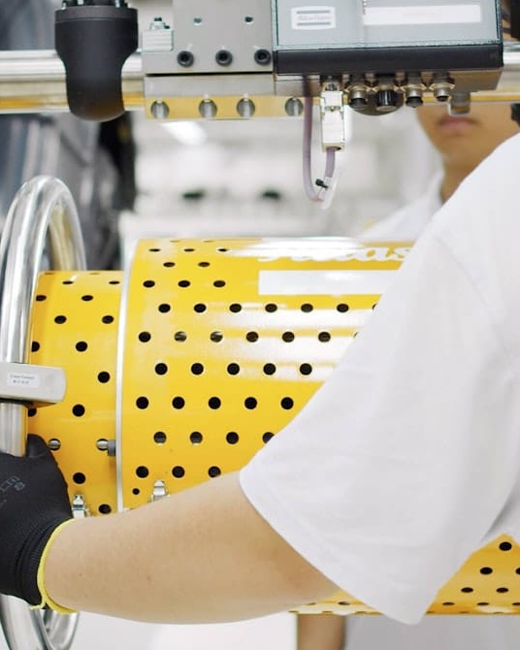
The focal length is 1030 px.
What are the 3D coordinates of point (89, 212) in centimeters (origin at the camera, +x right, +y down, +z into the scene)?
(-50, -33, 304)

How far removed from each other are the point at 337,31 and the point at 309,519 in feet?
1.52

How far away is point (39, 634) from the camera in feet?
3.49

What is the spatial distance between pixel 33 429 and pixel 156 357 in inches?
5.4

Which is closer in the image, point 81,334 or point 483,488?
point 483,488

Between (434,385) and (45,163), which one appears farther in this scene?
(45,163)

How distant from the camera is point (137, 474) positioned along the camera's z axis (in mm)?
977

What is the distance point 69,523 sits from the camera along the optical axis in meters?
0.84

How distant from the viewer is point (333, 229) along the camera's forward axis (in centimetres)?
975

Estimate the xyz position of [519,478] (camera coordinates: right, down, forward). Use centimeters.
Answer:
(17, 10, 68)

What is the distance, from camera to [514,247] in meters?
0.64

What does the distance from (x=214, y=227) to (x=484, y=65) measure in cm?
745

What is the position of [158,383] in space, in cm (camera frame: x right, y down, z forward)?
(-10, 6, 97)

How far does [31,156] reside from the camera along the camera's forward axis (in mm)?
2592

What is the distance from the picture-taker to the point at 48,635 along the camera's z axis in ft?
3.62

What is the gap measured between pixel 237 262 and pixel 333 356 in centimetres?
15

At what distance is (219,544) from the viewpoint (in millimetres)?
713

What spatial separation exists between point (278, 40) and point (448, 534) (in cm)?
48

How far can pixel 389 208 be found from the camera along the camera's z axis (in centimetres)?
912

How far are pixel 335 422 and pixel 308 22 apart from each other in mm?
418

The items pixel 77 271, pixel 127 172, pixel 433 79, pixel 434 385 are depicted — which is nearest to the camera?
pixel 434 385

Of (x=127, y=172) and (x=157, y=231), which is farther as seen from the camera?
(x=157, y=231)

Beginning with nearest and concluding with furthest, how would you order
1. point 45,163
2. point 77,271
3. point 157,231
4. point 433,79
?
point 433,79 → point 77,271 → point 45,163 → point 157,231
